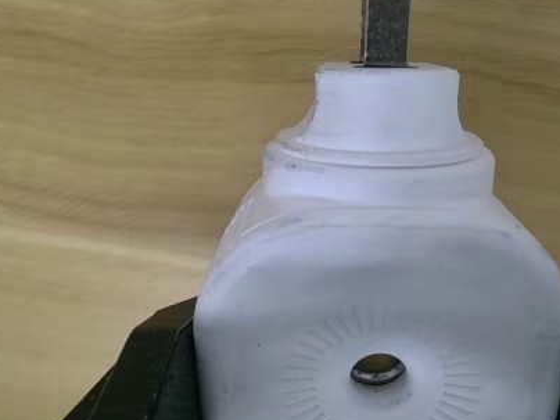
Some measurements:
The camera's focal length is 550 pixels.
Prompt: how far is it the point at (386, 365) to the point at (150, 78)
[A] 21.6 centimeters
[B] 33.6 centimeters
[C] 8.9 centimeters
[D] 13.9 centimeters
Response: [C] 8.9 centimeters

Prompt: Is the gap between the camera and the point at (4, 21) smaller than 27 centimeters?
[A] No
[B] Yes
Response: [B] Yes

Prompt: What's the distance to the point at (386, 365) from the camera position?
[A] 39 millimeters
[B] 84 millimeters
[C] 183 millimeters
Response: [B] 84 millimeters

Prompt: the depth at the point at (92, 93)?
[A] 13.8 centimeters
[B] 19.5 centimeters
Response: [A] 13.8 centimeters

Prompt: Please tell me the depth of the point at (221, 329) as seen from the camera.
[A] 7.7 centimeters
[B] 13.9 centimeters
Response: [A] 7.7 centimeters

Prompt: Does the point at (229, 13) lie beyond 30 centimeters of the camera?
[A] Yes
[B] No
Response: [B] No

